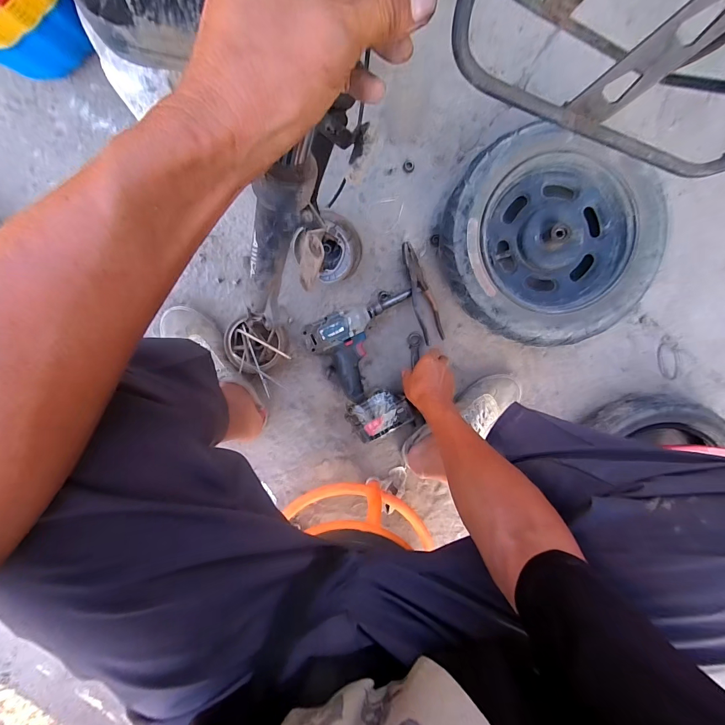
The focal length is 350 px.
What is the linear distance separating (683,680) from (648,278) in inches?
23.71

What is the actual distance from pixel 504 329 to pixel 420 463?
292mm

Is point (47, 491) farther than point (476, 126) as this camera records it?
No

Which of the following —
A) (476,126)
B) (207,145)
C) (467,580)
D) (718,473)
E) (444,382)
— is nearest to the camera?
(207,145)

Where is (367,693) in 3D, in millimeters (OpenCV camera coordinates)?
(4, 277, 291)

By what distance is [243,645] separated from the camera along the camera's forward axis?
1.046 ft

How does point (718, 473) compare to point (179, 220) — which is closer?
point (179, 220)

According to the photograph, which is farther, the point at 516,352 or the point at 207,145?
the point at 516,352

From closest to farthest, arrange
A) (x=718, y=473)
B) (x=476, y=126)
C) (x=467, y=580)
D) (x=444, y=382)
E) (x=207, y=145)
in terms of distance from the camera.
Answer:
(x=207, y=145) < (x=718, y=473) < (x=467, y=580) < (x=444, y=382) < (x=476, y=126)

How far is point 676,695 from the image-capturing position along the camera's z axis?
0.203 meters

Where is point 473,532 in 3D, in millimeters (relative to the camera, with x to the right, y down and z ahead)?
(125, 191, 390)

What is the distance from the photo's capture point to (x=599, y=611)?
25.6cm

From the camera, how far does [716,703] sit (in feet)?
0.659

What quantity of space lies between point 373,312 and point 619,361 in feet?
1.730

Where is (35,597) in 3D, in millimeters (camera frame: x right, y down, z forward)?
(-183, 131, 194)

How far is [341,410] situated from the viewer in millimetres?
697

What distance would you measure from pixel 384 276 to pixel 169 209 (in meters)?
0.548

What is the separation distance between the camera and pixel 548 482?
16.31 inches

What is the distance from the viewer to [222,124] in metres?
0.152

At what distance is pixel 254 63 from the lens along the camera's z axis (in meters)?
0.147

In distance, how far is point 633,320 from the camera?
70.6 cm

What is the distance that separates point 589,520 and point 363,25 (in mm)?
432

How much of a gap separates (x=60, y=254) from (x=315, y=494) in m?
0.589
